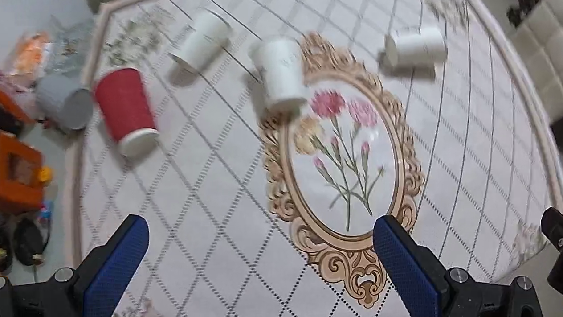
Can the camera see the patterned table right now?
yes
Tell me the distance from the viewpoint to the red paper cup. [centimeters] A rough figure will do.
33 cm
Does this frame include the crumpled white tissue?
no
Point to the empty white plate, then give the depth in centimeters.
not in this picture
Where in the image do you see a white cup, and how far from the camera (in centimeters)?
(281,78), 33 cm
